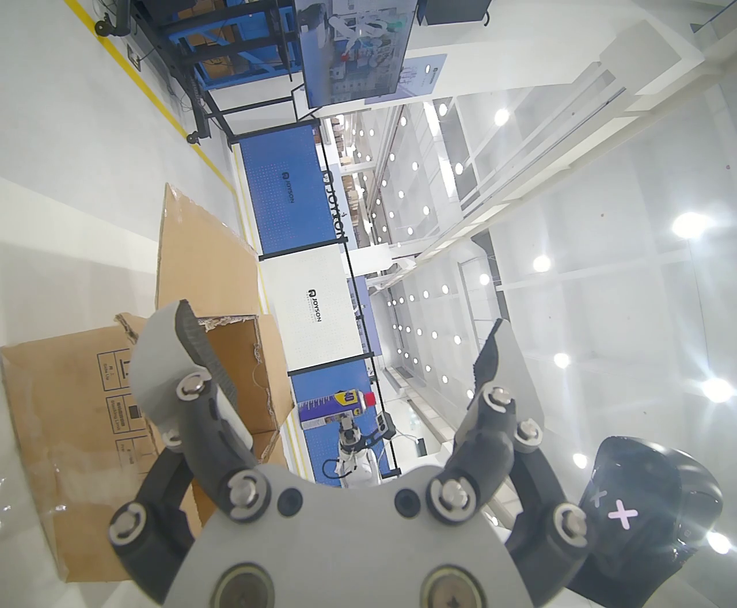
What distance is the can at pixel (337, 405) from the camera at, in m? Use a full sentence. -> Seen from the camera, the can at pixel (337, 405) lies at a depth of 0.656 m.
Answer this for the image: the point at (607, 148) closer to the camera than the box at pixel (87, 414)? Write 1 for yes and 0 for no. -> 0
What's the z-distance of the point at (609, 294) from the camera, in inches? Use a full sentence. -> Along the camera's viewing axis, the point at (609, 294) is 153.0 in out.
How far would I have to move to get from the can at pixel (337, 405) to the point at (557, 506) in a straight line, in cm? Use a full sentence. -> The distance from the can at pixel (337, 405) to the point at (557, 506) is 62.9 cm.
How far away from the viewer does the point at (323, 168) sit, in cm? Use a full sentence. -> The point at (323, 168) lies at roughly 326.8 cm from the camera.
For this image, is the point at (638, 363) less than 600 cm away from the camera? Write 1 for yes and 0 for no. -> 1
